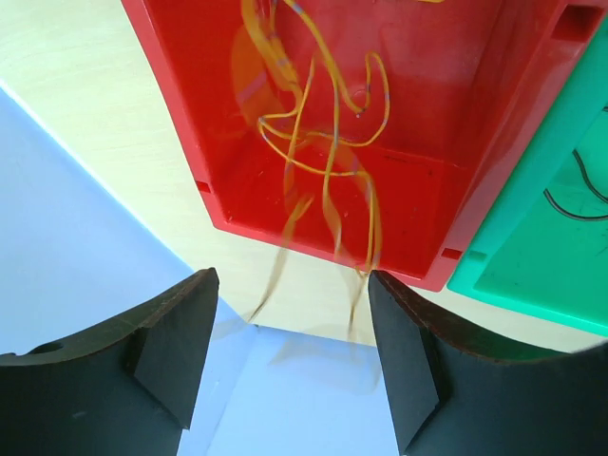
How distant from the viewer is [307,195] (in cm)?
19.2

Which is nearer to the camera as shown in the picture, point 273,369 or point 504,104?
point 504,104

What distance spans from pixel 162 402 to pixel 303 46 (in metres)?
0.161

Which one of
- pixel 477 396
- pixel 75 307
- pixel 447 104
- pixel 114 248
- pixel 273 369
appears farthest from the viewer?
pixel 273 369

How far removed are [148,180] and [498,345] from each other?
32.7 centimetres

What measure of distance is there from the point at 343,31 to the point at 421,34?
0.113 ft

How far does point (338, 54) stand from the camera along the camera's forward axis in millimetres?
176

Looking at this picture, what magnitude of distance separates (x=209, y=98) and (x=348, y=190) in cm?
8.1

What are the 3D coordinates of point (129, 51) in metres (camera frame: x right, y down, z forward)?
(-0.107, -0.110, 0.222)

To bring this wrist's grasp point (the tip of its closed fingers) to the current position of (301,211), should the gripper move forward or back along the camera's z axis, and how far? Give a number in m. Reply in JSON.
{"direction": "forward", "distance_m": 0.039}

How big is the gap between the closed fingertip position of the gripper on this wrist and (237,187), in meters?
0.061

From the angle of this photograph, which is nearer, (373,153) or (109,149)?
(373,153)

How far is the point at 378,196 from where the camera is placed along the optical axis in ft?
0.621

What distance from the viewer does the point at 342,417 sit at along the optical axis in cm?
48.6

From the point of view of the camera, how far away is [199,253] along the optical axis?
428 millimetres

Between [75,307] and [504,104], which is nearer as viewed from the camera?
[504,104]

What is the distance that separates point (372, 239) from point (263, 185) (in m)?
0.064

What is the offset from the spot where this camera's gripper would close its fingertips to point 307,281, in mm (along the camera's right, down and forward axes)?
(7, 35, 248)

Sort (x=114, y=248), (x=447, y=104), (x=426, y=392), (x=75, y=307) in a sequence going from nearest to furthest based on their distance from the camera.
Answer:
(x=426, y=392)
(x=447, y=104)
(x=75, y=307)
(x=114, y=248)

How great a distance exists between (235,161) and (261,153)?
0.026 metres

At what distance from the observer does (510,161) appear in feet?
0.339

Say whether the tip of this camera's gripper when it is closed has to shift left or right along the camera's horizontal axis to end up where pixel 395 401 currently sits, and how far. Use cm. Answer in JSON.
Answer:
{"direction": "right", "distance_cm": 3.2}

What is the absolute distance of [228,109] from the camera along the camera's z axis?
161 millimetres

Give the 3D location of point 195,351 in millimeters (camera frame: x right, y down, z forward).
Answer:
(-36, 37, 118)

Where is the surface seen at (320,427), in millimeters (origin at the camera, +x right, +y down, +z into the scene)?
(18, 256, 487)

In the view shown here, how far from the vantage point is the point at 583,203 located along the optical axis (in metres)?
0.180

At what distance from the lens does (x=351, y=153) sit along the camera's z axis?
8.19 inches
